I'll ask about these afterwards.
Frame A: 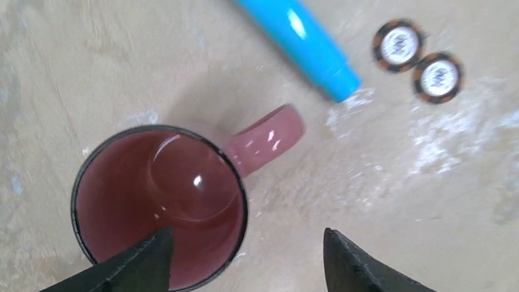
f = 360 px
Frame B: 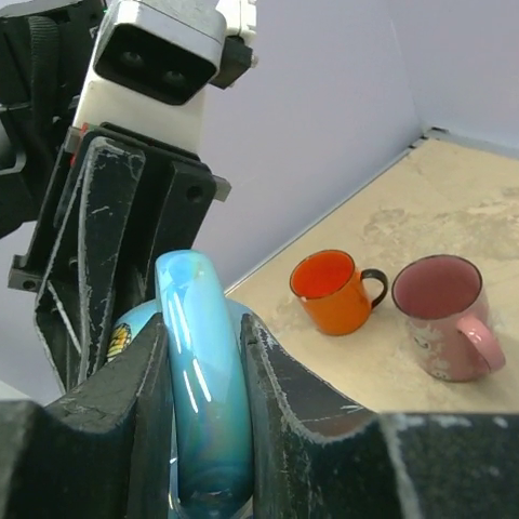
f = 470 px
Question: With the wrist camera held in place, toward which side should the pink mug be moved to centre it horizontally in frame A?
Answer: Right.

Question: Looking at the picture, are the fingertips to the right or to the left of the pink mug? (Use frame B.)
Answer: Left.

